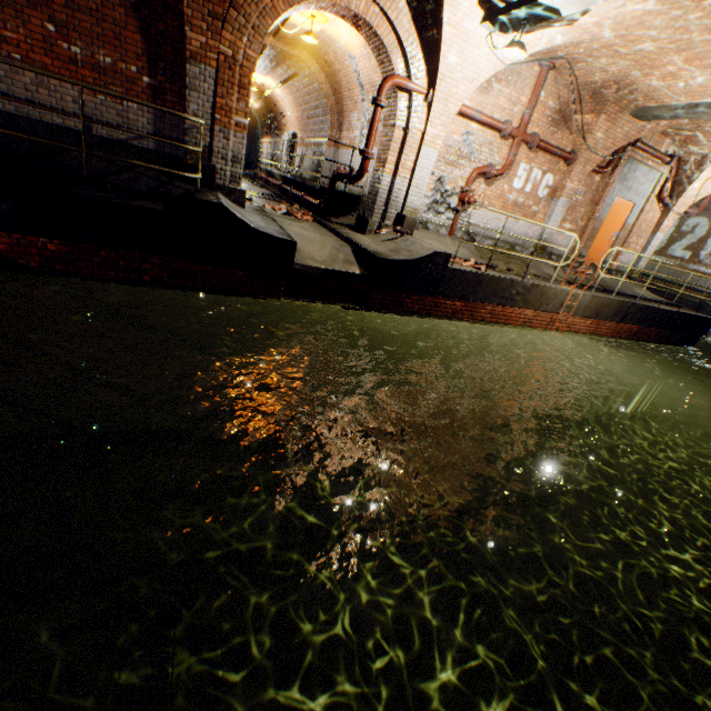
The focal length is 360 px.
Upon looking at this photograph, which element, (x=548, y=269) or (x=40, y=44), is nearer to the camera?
(x=40, y=44)

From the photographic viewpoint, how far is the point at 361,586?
648 centimetres

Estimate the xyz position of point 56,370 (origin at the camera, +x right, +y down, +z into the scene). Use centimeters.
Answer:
(-502, 25, 596)

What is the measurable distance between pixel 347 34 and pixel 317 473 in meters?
11.2

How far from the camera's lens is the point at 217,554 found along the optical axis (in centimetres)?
609

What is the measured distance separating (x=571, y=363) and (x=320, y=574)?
31.8 feet

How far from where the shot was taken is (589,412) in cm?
1327

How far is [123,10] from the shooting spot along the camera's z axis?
5.80 metres

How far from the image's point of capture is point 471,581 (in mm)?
6961

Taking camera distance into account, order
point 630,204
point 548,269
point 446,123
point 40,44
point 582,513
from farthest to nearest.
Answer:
point 630,204, point 548,269, point 582,513, point 446,123, point 40,44

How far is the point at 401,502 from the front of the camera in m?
8.14

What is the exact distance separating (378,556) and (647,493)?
9.75 m

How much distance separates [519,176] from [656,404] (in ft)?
49.1

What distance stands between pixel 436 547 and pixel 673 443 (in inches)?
516

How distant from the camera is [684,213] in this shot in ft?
43.3

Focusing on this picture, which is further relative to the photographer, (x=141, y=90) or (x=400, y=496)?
(x=400, y=496)

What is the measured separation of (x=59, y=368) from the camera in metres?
5.96

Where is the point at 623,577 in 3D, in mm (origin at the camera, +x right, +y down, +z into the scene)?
(6132, 5065, 8125)

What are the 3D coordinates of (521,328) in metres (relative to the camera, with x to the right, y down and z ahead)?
(4.44, -0.73, 9.51)

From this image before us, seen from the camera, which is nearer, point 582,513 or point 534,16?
point 534,16

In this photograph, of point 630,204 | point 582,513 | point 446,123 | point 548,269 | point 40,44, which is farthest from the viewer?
point 630,204

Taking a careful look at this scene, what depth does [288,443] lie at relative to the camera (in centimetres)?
815

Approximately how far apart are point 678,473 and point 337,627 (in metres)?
13.8
